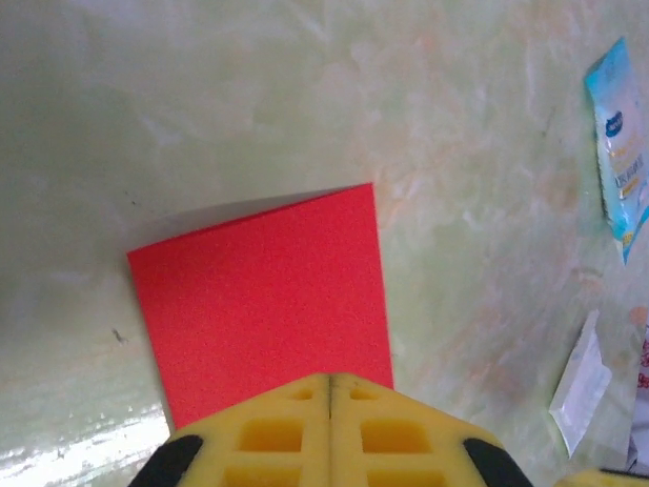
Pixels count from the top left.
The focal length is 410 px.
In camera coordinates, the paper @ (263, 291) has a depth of 142 mm.
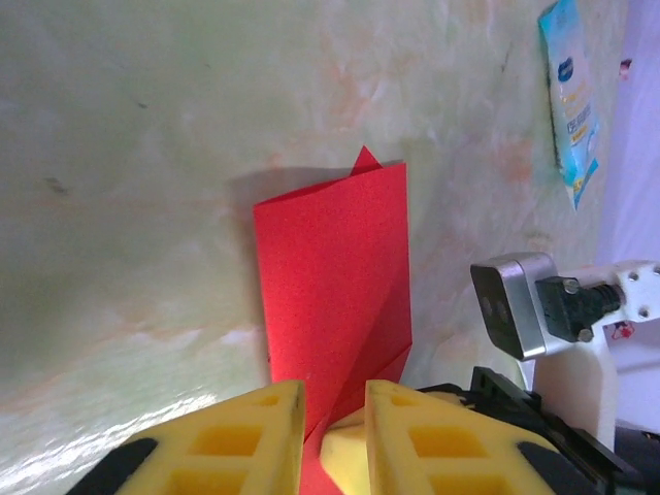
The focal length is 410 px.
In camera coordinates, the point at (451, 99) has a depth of 223 mm.
